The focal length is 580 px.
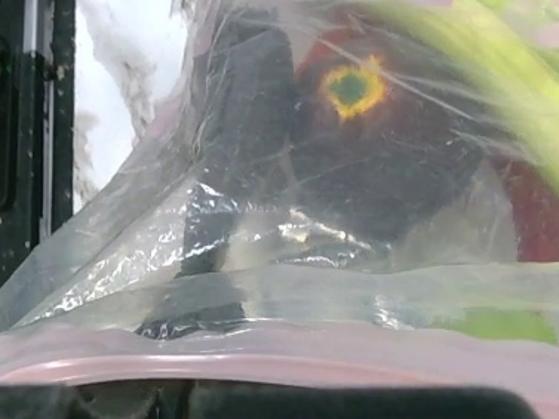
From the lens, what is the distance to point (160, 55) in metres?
0.347

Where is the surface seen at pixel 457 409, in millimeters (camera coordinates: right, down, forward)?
(10, 11, 34)

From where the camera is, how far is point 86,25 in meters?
0.370

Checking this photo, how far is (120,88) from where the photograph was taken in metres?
0.351

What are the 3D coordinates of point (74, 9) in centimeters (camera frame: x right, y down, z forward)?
(-13.9, -13.6, 38.5)

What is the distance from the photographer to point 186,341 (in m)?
0.096

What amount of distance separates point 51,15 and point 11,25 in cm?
2.9

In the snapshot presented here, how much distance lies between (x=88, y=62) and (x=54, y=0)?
0.249 feet

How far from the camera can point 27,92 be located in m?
0.375

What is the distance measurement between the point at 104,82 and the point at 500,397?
0.355 meters

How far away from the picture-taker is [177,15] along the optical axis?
0.349 meters

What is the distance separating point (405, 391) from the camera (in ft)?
0.112

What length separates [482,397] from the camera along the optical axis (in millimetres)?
35

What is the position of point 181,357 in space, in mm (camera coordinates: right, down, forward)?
(-15, 23, 88)

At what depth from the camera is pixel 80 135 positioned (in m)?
0.352
